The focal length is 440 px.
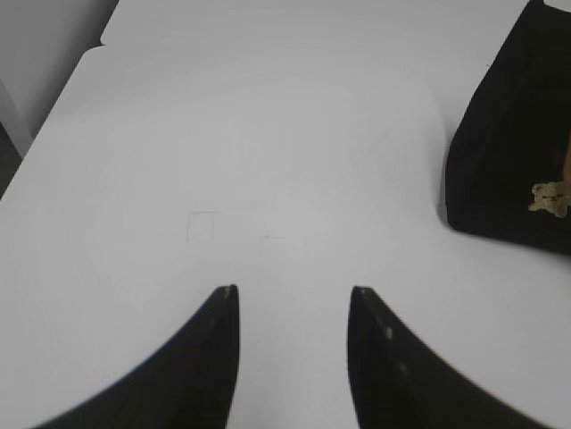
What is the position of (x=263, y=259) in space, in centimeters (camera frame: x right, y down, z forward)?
(-2.2, 5.3, 40.0)

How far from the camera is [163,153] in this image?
1.656 ft

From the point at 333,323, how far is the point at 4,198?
365mm

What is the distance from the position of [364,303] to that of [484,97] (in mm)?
351

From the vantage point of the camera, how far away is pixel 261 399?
0.318 metres

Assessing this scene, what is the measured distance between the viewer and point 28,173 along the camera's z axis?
19.20 inches

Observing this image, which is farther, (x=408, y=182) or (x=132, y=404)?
(x=408, y=182)

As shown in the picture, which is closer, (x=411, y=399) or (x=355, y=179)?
(x=411, y=399)

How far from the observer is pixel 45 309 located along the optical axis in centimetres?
37.1

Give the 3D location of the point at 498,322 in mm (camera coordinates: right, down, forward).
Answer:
(167, 95, 352)

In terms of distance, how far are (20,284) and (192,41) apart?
445 millimetres

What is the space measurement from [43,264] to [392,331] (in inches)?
15.60

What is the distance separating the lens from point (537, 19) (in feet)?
1.035

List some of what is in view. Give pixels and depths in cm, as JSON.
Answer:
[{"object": "faint pencilled square", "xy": [200, 226], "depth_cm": 43.0}]

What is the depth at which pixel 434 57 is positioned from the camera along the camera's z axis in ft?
2.080

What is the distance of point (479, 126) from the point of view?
39.1 cm

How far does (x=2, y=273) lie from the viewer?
398 millimetres

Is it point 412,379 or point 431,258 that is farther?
point 431,258
